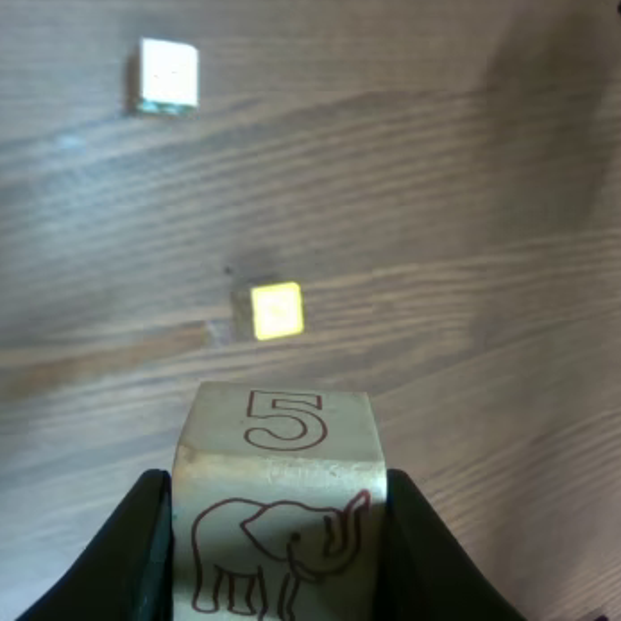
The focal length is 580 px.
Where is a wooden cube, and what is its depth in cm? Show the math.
Pixel: (280, 460)
Edge pixels: (172, 501), (383, 501)
Span in the image = 383 - 172 = 211 px
Physical span ≈ 3.0 cm
Distance = focal length × physical span / span in the image = 580 × 3.0 / 211 = 8.2 cm
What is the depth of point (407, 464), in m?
0.434
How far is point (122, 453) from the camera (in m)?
0.348
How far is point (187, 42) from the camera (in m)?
0.337
